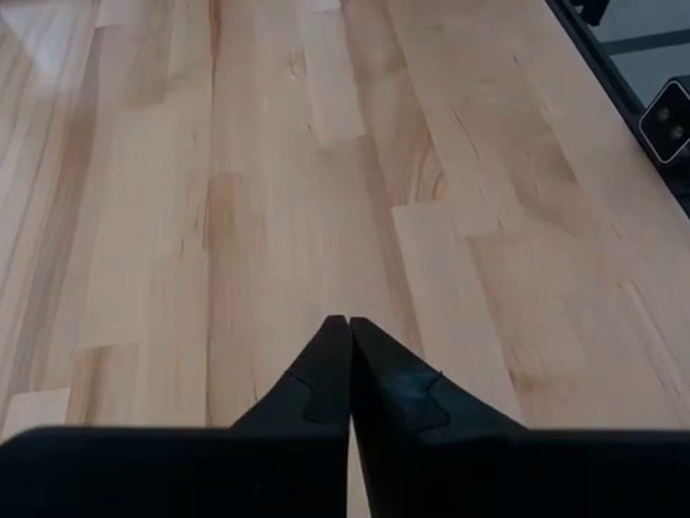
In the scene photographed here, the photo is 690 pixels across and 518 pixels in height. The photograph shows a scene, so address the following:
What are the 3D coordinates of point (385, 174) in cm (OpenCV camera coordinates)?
(3.1, -6.6, 37.0)

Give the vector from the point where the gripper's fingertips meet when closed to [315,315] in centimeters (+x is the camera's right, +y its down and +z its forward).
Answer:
(-2.3, 1.8, 20.0)

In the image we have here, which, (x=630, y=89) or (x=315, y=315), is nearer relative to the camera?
(x=315, y=315)

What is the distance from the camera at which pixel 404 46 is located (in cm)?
45.1

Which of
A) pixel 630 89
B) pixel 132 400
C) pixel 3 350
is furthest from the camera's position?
pixel 630 89

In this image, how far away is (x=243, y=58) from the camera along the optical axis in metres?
0.460

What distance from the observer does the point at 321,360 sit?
3.17 inches

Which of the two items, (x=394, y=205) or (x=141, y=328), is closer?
(x=141, y=328)

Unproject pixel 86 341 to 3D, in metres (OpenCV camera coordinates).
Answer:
(-0.179, 0.057, 0.309)

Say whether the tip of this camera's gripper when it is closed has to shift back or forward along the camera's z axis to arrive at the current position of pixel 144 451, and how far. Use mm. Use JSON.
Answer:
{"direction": "back", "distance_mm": 76}

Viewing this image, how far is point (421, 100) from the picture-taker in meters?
0.411

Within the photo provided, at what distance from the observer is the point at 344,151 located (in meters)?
0.385

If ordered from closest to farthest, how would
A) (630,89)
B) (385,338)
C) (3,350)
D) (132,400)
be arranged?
1. (385,338)
2. (132,400)
3. (3,350)
4. (630,89)

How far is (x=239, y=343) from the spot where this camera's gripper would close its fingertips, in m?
0.209

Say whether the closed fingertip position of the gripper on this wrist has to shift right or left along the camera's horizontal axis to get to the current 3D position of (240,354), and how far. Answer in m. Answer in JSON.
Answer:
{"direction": "left", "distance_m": 0.071}

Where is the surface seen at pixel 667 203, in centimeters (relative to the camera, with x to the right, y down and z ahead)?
(22.6, -3.9, 34.0)

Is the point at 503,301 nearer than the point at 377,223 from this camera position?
Yes

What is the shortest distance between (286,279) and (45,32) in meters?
0.455

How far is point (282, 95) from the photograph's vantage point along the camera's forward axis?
42.6 centimetres

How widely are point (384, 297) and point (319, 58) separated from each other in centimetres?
26.4

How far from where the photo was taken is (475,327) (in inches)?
11.80

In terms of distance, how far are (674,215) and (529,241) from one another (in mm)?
102

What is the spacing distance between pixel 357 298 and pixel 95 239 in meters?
0.213

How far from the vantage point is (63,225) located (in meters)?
0.364

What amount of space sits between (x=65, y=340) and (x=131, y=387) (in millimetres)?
66

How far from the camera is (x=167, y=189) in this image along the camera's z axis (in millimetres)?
376
